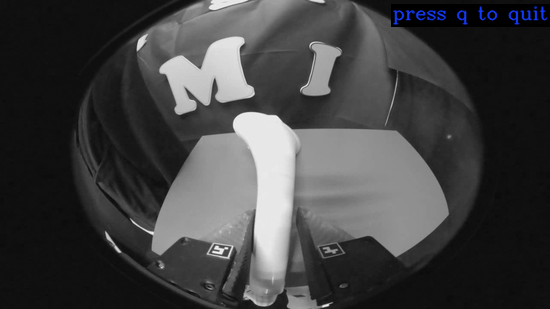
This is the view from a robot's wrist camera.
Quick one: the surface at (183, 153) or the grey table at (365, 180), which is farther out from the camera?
The surface at (183, 153)

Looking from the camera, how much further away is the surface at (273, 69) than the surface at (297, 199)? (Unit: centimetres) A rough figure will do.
Around 27 cm

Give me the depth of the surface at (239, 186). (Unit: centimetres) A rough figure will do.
Around 18 cm

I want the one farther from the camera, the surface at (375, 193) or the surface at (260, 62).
The surface at (260, 62)

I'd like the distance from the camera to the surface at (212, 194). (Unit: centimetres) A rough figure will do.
Around 17 cm

